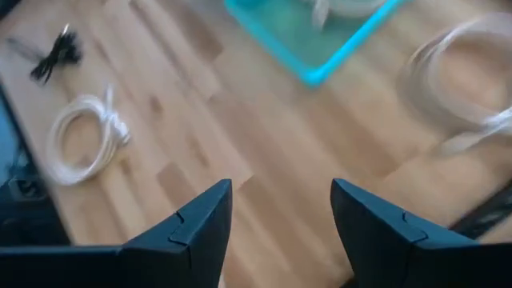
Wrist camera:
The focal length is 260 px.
Operator: how far forward along the tool axis is the blue bin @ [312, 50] relative to the finger tips
Robot: Around 319 millimetres.
Operator: Is the blue bin right of the gripper or left of it?
Robot: Right.
